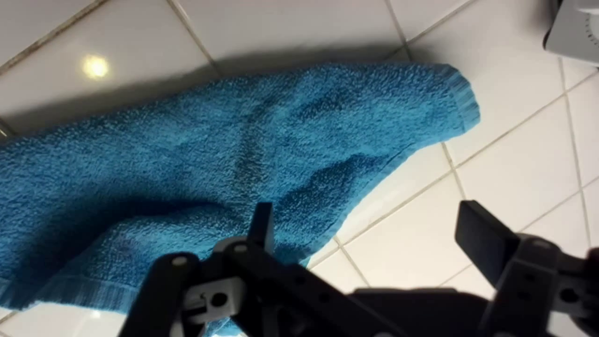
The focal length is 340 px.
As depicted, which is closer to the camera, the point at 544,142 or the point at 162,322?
the point at 162,322

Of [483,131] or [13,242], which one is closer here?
[13,242]

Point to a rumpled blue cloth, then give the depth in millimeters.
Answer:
[234,145], 210 millimeters

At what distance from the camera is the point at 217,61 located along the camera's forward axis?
0.201 metres

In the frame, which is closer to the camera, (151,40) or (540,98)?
(151,40)

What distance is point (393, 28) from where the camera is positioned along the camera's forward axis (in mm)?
221

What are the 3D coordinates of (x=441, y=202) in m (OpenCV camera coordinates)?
(0.120, 0.027, 0.294)

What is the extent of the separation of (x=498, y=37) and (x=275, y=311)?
0.812ft

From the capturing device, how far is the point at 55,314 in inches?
9.50

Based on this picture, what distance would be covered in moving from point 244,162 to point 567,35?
21.8 cm

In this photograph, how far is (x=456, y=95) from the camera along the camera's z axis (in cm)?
21.7

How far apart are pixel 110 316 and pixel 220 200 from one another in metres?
0.130

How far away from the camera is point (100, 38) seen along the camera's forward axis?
0.182 m

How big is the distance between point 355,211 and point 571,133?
0.673 ft

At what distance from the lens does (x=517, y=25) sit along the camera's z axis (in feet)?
0.798

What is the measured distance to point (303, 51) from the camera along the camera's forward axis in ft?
0.695

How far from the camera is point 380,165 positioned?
0.794 ft

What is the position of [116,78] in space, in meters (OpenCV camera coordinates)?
(-0.104, -0.051, 0.192)
